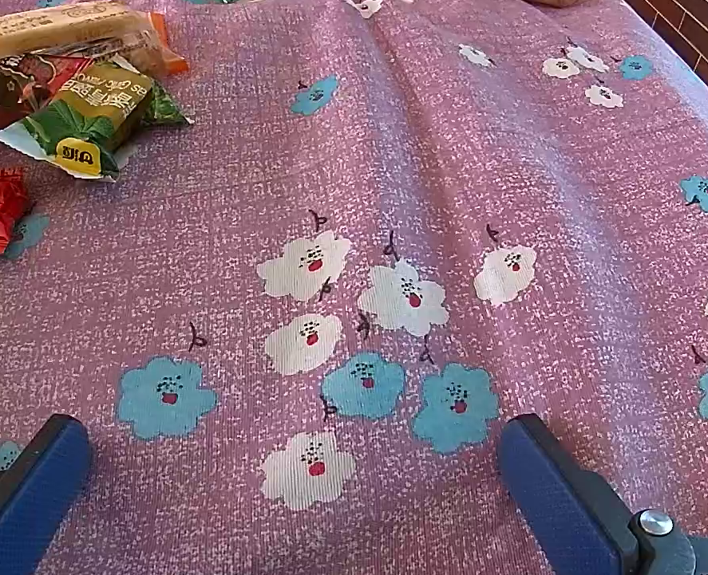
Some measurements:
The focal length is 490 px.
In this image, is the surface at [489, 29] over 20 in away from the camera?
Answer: Nope.
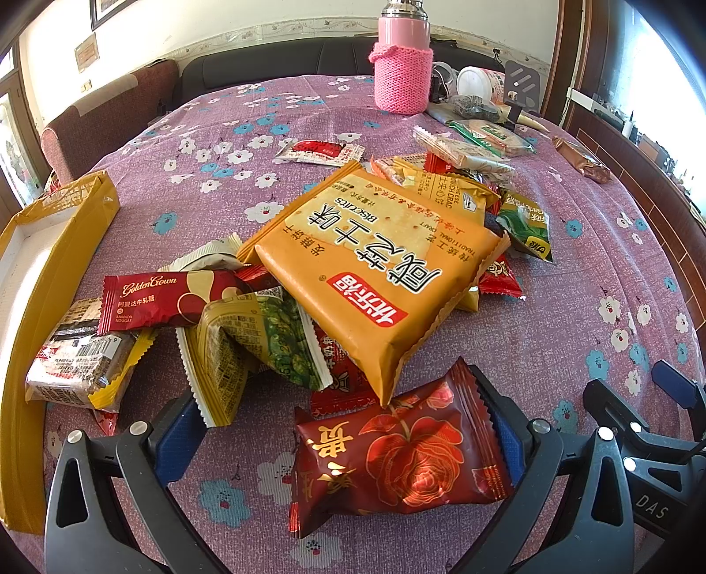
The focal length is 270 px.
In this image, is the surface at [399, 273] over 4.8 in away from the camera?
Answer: Nope.
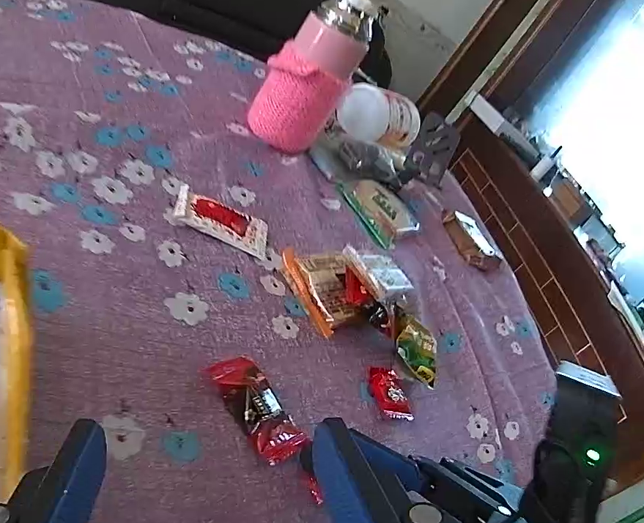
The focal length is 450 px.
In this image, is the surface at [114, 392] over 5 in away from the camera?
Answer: Yep.
